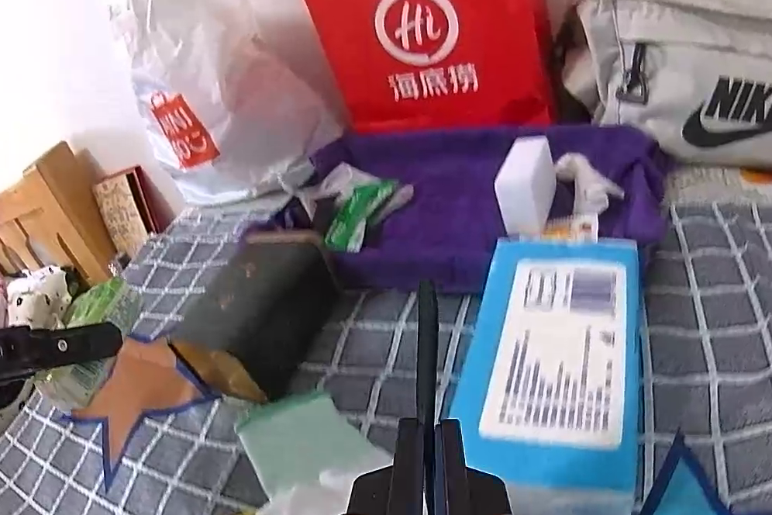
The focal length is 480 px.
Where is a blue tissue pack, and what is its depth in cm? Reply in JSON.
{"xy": [545, 400], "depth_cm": 21.1}
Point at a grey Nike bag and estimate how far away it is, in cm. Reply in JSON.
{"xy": [722, 88], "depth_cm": 34.3}
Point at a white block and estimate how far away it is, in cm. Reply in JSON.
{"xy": [528, 176], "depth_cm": 34.0}
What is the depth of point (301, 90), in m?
0.499
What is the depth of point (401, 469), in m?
0.096
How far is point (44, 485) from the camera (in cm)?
30.4
